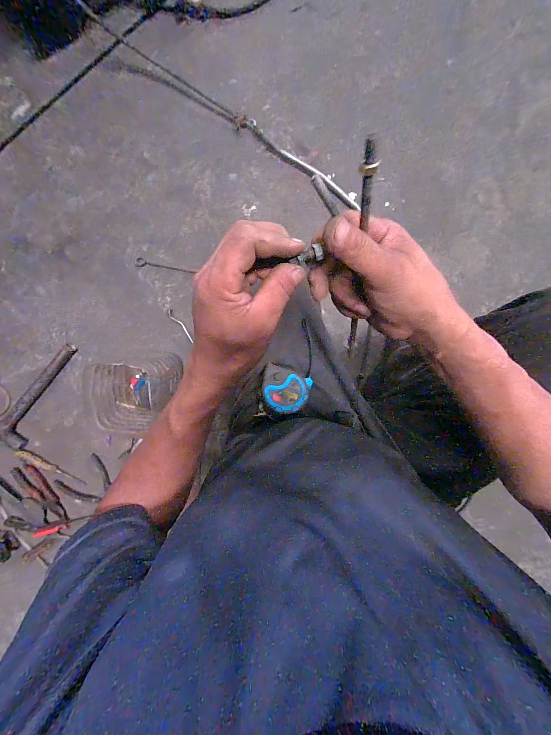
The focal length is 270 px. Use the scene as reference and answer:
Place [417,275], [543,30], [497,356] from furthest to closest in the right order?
[543,30], [497,356], [417,275]

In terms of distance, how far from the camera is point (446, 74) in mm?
608

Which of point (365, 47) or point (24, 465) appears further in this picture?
point (24, 465)

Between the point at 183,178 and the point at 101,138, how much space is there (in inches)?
7.70

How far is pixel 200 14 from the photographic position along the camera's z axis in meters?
0.576

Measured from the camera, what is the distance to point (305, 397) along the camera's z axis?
44.2 centimetres

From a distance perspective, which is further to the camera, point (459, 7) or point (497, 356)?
point (459, 7)

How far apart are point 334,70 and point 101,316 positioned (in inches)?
31.24

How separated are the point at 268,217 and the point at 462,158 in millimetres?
472

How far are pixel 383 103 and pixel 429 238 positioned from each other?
0.324 m

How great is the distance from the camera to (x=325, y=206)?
2.121ft

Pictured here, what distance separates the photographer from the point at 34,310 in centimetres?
69.3

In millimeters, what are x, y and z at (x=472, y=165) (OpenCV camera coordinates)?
(463, -477, 646)

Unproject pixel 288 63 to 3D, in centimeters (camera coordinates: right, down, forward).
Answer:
(2.9, -67.7, 61.0)

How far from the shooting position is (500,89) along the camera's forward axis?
0.605 m

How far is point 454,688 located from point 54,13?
3.754 feet

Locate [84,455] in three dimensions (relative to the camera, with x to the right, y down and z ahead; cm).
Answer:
(-52.2, 24.2, 75.1)

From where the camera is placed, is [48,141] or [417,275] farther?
[48,141]

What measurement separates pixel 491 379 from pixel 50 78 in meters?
0.981

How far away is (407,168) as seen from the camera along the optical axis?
672 millimetres

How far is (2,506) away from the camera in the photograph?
0.759 metres

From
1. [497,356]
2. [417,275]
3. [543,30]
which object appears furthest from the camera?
[543,30]

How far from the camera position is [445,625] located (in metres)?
0.253
